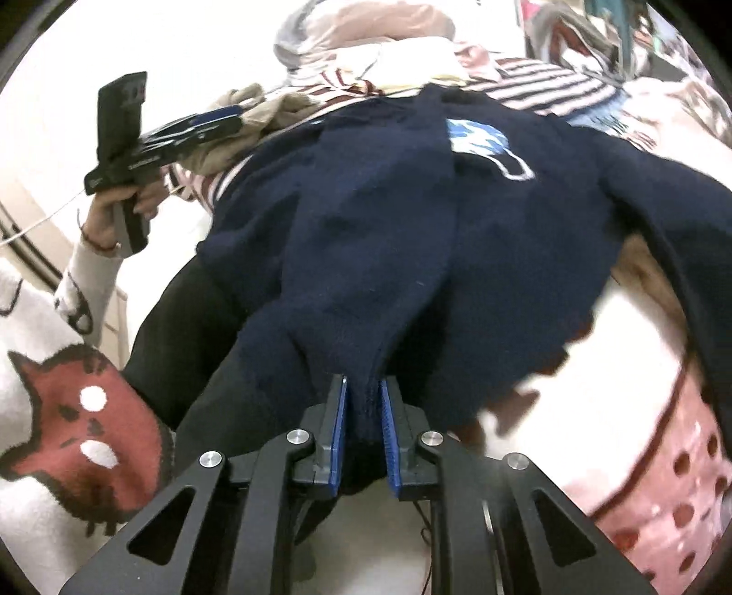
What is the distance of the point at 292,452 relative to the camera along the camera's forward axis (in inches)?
2.61

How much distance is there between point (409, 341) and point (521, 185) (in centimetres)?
19.0

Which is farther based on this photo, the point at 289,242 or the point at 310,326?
the point at 289,242

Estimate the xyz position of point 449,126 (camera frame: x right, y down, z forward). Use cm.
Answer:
(10.7, -22.1, 30.3)

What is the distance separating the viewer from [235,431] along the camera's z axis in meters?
0.160

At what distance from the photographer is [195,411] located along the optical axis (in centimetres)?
17.8

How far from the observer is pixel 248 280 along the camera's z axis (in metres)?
0.244

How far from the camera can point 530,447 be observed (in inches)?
4.60

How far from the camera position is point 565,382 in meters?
0.126

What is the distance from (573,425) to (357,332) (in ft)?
0.448

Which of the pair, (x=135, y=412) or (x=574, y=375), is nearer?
(x=574, y=375)

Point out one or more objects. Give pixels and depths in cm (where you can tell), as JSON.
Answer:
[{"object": "pink spotted sheet", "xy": [665, 458]}, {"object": "navy sweater", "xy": [389, 219], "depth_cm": 20.2}]

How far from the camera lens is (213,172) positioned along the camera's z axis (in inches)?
16.47

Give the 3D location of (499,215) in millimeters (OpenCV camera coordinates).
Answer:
(99, -62, 187)

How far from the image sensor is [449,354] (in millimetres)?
146

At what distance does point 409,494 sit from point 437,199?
0.204m

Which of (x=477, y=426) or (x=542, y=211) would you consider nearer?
(x=477, y=426)

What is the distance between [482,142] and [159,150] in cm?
32.6
